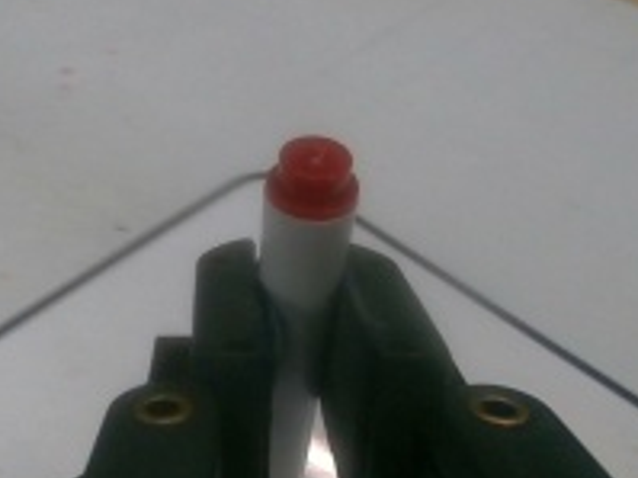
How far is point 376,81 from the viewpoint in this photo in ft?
1.020

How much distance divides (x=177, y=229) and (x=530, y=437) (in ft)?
0.601

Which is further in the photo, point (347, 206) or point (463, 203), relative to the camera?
point (463, 203)

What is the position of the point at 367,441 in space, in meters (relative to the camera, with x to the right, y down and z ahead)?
(0.005, 0.023, 0.078)

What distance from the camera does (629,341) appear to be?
8.71 inches

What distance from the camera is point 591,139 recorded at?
0.291 metres

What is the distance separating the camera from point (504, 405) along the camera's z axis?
0.074 m

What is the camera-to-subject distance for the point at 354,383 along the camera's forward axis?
0.277 ft

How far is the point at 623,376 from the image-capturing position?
8.32 inches

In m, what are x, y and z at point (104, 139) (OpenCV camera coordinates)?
(-0.086, -0.040, 0.274)

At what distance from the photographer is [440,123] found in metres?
0.292

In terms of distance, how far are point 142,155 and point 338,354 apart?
0.195 metres

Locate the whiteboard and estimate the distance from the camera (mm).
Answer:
[84, 364], 196 mm

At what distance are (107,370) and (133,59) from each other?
17.1cm

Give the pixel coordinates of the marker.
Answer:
(302, 261)

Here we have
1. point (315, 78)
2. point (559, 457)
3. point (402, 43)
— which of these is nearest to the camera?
point (559, 457)

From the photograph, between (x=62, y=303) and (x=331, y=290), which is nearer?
(x=331, y=290)

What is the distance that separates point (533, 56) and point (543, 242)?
11.9cm

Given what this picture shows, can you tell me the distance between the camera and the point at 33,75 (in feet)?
0.988
